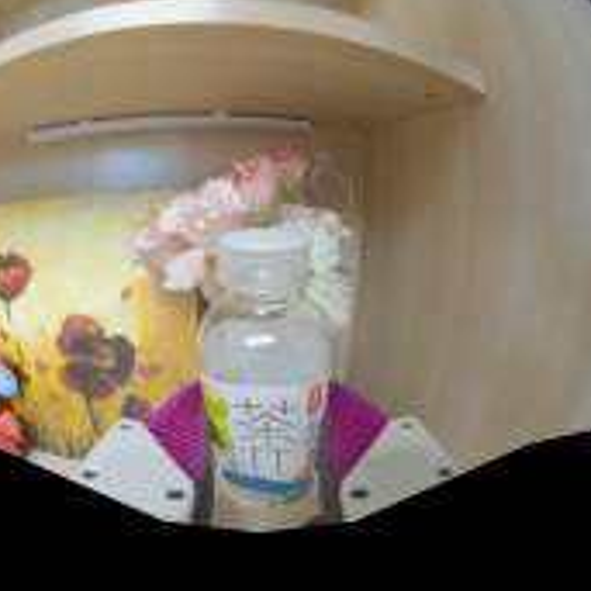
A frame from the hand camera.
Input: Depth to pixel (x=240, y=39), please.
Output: 5.5 inches
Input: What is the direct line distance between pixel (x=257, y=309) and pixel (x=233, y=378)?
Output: 1.1 inches
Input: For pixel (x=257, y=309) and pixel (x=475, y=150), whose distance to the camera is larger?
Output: pixel (x=475, y=150)
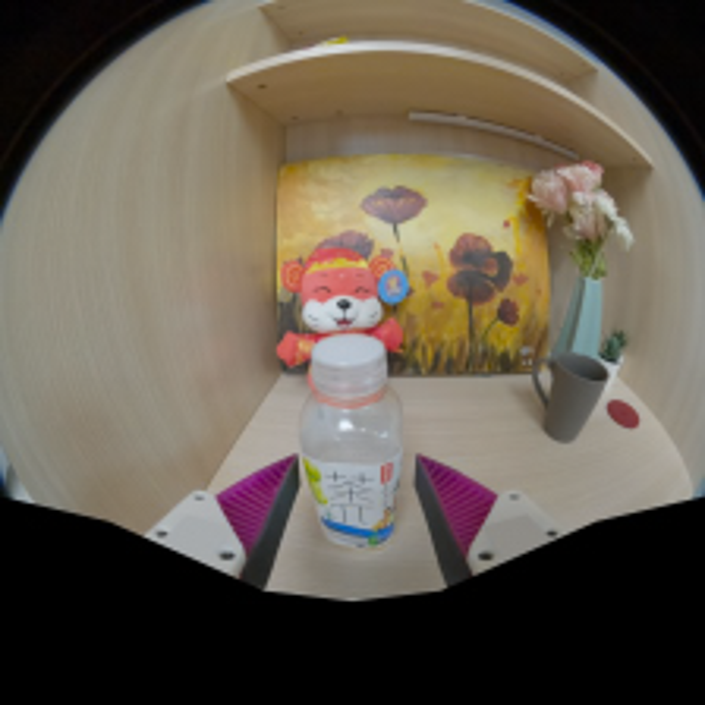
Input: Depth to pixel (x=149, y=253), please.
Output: 7.0 inches
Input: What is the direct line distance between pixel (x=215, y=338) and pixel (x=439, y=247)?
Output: 14.2 inches
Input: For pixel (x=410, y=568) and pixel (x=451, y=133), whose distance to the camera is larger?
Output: pixel (x=451, y=133)
